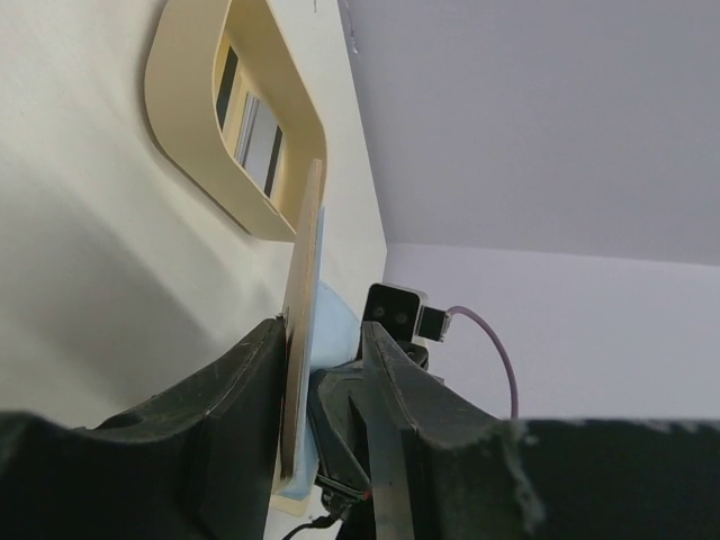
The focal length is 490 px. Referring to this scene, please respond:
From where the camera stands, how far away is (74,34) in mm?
195

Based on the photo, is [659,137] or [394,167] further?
[394,167]

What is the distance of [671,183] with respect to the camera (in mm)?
726

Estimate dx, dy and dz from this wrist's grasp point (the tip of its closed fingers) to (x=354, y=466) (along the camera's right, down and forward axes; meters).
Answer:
(0.008, 0.079, 0.090)

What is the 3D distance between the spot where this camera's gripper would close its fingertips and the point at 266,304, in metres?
0.271

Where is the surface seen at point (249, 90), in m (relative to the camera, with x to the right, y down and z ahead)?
(-0.077, -0.124, 0.335)

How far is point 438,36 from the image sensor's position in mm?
586

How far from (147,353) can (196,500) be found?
0.219 m

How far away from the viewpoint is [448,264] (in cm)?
98.7

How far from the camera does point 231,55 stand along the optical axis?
303mm

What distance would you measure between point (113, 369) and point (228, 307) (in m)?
0.118

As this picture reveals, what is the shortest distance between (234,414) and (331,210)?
50.8cm

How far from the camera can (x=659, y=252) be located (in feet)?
2.896

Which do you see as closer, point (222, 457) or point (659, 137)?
point (222, 457)

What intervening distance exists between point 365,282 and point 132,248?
1.877 feet

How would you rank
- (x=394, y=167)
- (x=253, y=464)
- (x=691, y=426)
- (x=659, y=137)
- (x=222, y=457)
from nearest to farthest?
1. (x=691, y=426)
2. (x=222, y=457)
3. (x=253, y=464)
4. (x=659, y=137)
5. (x=394, y=167)

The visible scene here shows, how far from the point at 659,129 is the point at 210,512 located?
29.32 inches

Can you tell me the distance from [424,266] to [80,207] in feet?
2.720

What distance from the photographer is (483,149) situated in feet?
2.418

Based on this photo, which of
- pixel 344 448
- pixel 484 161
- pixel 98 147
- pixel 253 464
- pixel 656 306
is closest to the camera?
pixel 253 464

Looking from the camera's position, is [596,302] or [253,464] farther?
[596,302]

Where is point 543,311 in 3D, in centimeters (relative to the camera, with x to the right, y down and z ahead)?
(33.6, 7.5, 90.4)

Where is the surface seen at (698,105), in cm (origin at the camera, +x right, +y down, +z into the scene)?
(41.1, -20.1, 60.7)

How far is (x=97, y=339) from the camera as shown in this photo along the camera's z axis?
220 mm

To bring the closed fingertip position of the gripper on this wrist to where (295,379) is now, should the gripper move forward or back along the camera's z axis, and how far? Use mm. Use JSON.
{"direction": "back", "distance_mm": 19}

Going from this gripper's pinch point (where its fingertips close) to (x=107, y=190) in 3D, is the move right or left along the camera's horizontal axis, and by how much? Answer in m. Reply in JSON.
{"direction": "left", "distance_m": 0.106}

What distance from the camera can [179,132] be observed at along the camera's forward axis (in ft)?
0.780
